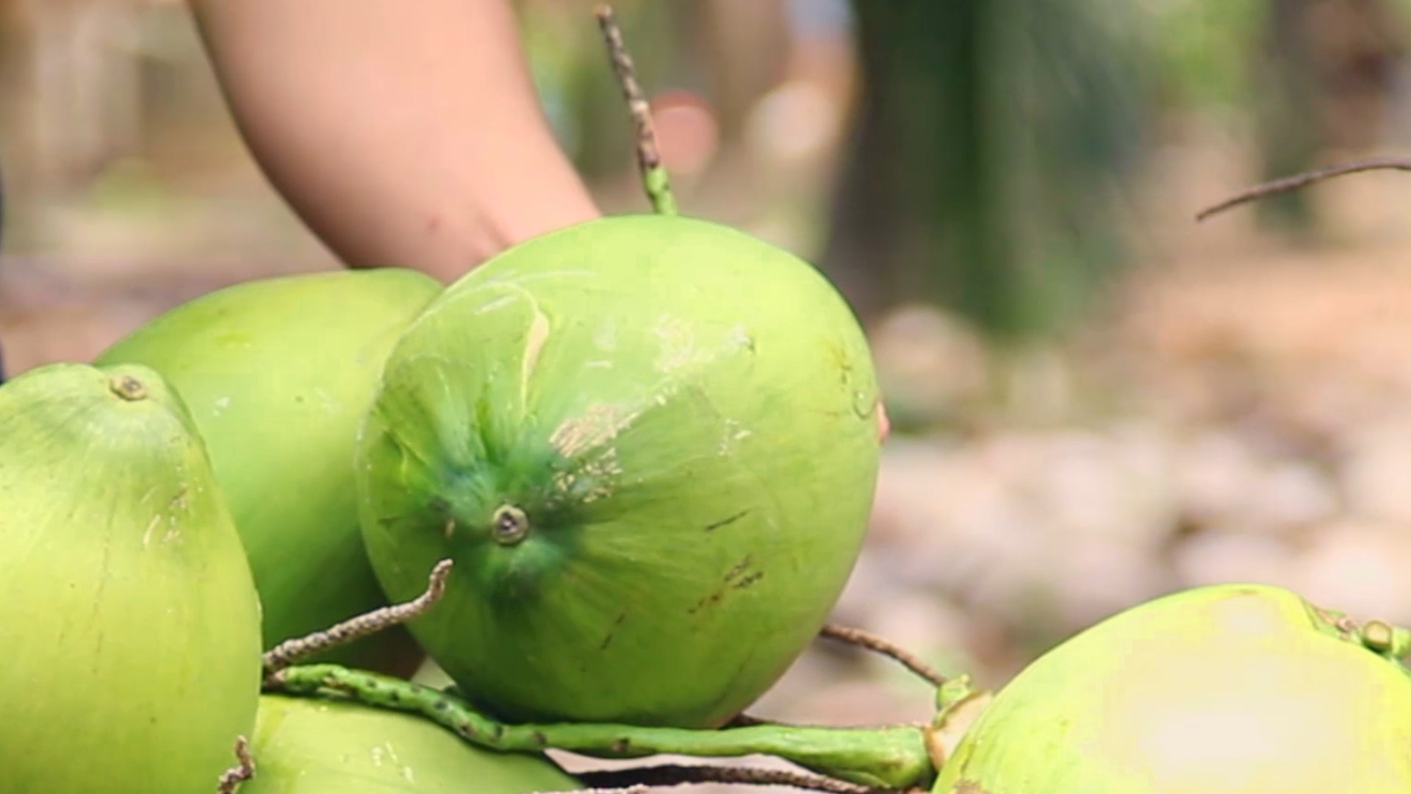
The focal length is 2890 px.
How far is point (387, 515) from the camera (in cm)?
100.1
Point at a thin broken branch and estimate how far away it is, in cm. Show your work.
Position in the image: (358, 625)
Edge pixels: (264, 667), (444, 585)
Apparent size = √((444 - 264)² + (667 - 585)²) = 198 px
Actual size ≈ 6.6 cm
Depth = focal length · actual size / apparent size = 2890 · 6.6 / 198 = 96.3 cm
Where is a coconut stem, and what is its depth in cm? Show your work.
Position in the image: (633, 743)
Edge pixels: (265, 681), (932, 766)
Apparent size = √((932 - 265)² + (766 - 681)²) = 672 px
Actual size ≈ 23.4 cm
Depth = focal length · actual size / apparent size = 2890 · 23.4 / 672 = 100.6 cm
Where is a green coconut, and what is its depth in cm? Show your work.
Position in the image: (624, 469)
Edge pixels: (429, 651), (827, 283)
Apparent size = √((827 - 429)² + (651 - 283)²) = 542 px
Actual size ≈ 18.6 cm
Depth = focal length · actual size / apparent size = 2890 · 18.6 / 542 = 99.2 cm
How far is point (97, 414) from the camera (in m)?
0.918
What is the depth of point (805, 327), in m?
1.021
